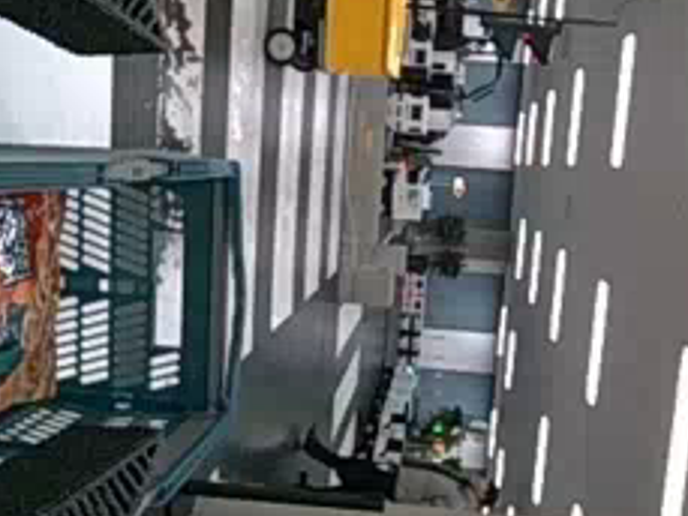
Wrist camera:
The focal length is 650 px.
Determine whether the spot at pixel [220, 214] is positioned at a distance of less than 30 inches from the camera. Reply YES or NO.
YES
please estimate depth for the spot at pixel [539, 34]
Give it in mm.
approximately 5989 millimeters
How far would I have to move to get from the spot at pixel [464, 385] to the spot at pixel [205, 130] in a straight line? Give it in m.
approximately 11.297 meters
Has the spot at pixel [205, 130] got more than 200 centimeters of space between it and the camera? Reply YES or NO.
YES
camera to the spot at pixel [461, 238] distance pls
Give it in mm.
approximately 13148 millimeters
